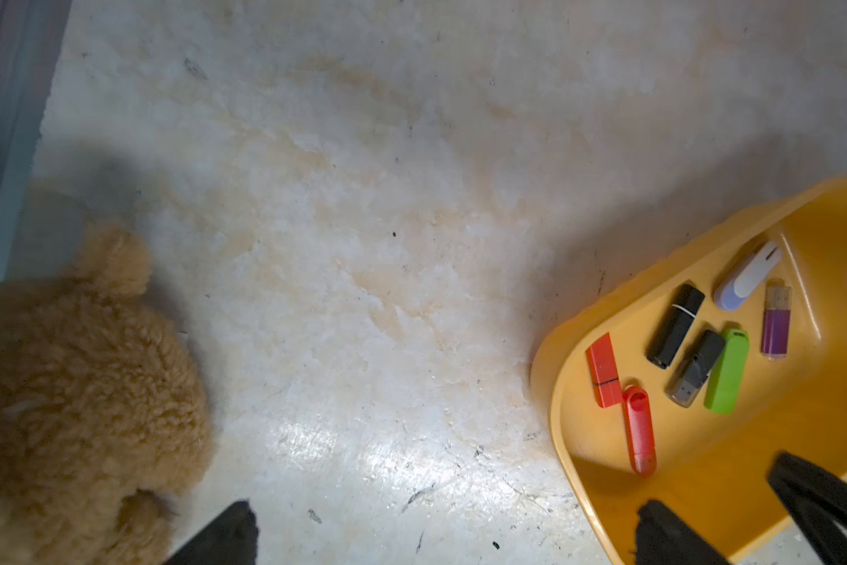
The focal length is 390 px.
Q1. Q: lateral offset of the teddy near 33,381 from the end effector's fingertips. No need to be exact.
A1. left 164 mm

Q2. Give me the range from the camera to the teddy near 33,381. No need to be exact.
A2. approximately 151 mm

